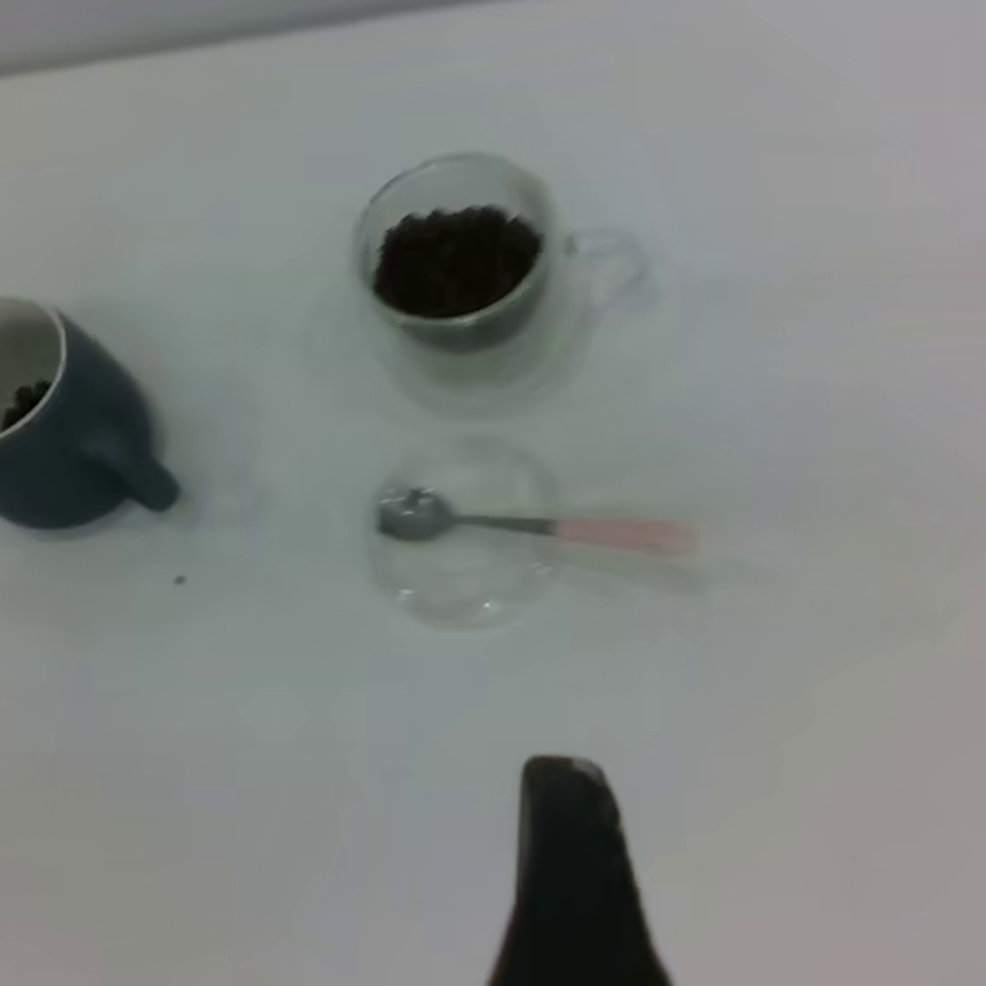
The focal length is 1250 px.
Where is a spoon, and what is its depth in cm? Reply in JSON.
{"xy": [409, 512], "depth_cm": 55.3}
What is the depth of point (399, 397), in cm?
57.9
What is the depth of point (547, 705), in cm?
50.2
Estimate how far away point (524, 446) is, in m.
0.55
